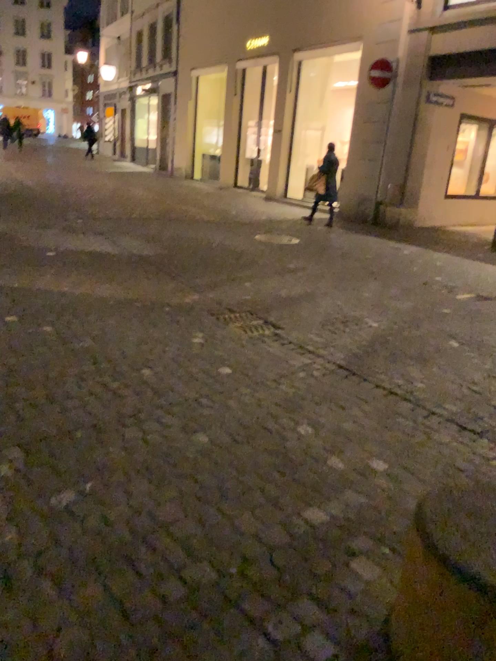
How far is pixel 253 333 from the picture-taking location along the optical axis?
4.13 meters

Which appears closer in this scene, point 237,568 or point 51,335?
point 237,568

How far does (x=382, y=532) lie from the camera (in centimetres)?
198

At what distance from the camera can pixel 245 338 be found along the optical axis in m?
4.01

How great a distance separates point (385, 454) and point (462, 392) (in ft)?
3.39

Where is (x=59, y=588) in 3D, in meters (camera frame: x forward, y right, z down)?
(1.60, -0.55, 0.78)

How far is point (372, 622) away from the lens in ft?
5.14

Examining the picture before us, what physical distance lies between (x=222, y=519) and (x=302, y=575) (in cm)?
37

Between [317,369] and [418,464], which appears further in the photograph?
[317,369]

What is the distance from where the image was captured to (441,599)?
129 centimetres

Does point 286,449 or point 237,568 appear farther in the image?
point 286,449

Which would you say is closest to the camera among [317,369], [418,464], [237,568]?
[237,568]

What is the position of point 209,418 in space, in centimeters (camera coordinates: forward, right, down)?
(273, -19, 47)

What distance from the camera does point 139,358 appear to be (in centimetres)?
340

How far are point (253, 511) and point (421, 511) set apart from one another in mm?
767

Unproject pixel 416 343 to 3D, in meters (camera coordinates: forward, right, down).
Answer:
(4.13, 1.28, 0.15)

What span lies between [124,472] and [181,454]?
0.27 meters

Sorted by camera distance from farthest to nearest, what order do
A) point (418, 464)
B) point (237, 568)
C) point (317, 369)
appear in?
point (317, 369) > point (418, 464) > point (237, 568)

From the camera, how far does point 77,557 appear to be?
172 centimetres

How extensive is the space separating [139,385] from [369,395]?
133cm

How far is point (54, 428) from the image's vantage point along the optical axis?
8.16 feet

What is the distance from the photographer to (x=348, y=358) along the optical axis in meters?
3.77

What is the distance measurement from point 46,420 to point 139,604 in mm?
1220
